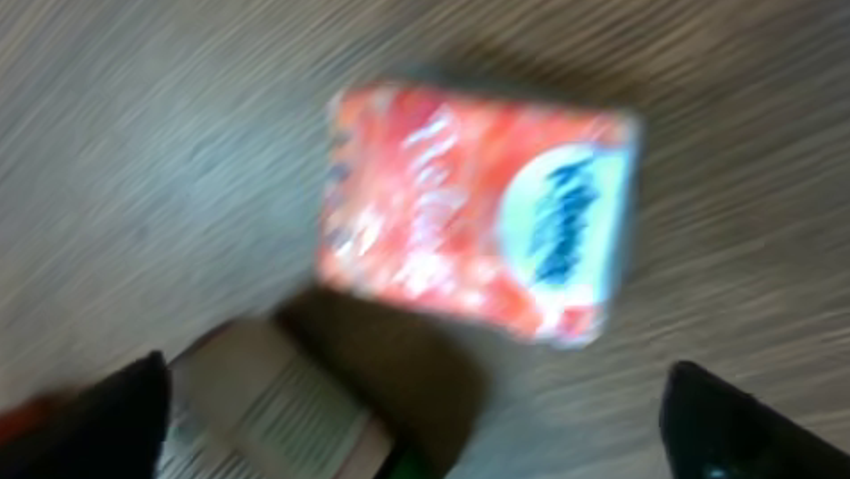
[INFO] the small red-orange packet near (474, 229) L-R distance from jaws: right 0.5 inches
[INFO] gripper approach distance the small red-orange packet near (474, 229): 1.8 inches
